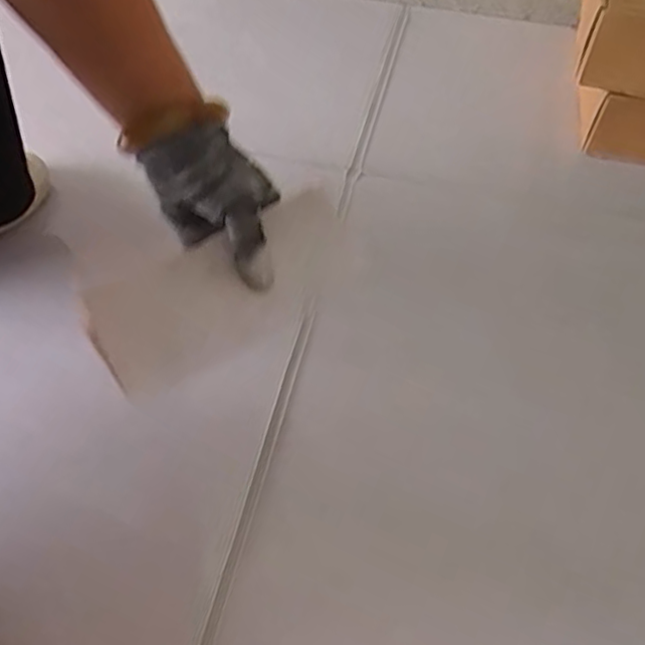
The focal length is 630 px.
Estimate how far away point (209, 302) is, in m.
0.41
